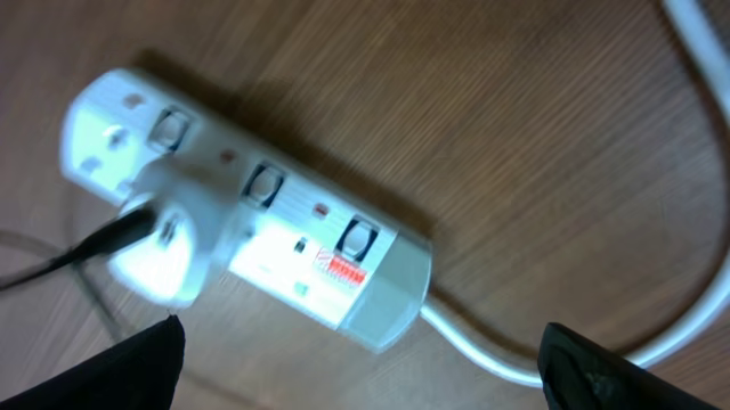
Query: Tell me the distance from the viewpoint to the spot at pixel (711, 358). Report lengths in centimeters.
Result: Close to 20cm.
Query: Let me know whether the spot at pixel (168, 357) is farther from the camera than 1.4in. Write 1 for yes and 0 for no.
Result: 1
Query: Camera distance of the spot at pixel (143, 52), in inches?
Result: It's 8in away.
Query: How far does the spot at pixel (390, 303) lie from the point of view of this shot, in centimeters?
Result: It's roughly 19cm from the lens.
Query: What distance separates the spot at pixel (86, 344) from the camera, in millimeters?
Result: That's 286mm.
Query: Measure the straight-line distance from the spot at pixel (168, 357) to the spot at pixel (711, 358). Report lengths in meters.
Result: Roughly 0.27m in a straight line.
